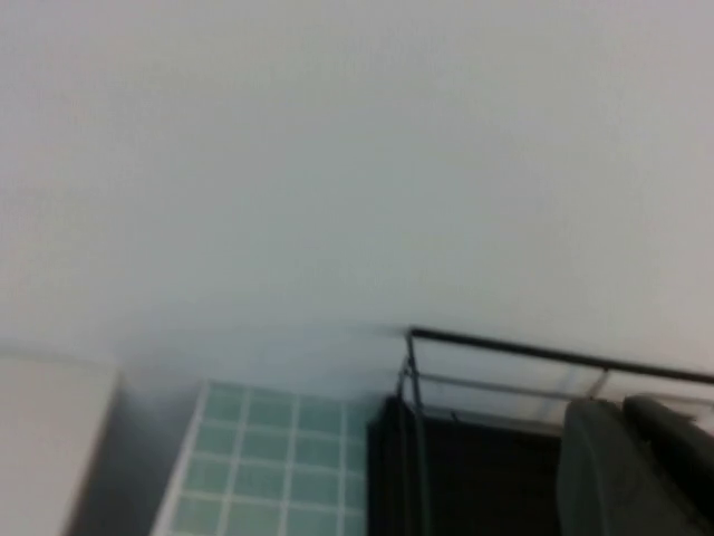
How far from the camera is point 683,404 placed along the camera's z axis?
2.102ft

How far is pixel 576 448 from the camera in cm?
10.7

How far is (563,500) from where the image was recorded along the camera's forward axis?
115 millimetres

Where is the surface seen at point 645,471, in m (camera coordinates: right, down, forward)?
(0.037, 0.025, 0.086)

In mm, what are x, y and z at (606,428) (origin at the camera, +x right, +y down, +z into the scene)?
(37, 22, 99)

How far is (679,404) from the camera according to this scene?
2.102 ft

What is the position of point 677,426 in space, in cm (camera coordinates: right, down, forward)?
(4.8, 2.2, 10.1)

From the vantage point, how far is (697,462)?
0.090m

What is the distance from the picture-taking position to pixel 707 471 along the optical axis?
0.287 ft

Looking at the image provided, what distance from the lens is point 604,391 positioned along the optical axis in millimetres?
629

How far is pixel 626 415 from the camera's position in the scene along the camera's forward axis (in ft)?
0.342

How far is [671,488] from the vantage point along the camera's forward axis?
8.3cm
